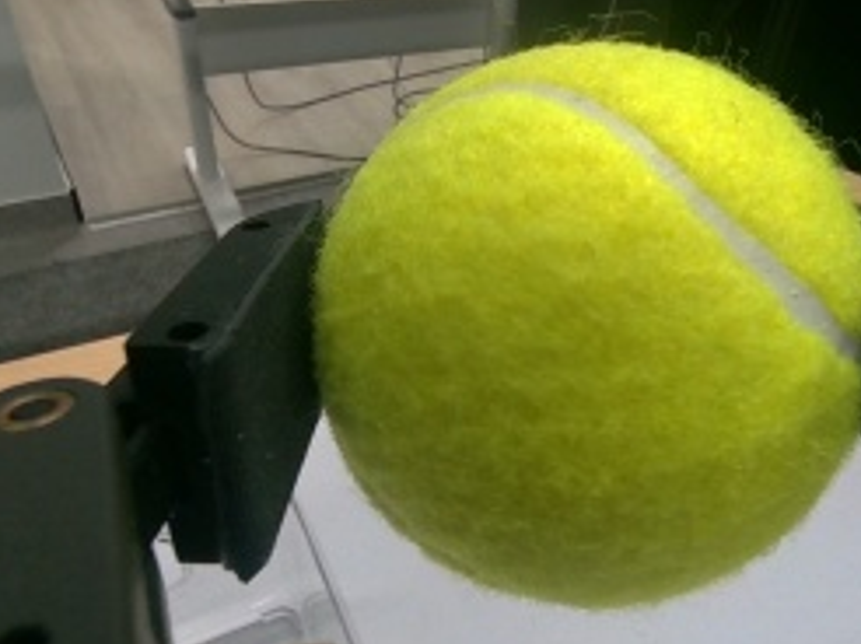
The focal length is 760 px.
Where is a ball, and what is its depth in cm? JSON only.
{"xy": [593, 313], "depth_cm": 7.8}
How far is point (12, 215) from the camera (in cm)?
154.9
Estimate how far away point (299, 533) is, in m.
0.315
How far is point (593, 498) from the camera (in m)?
0.082
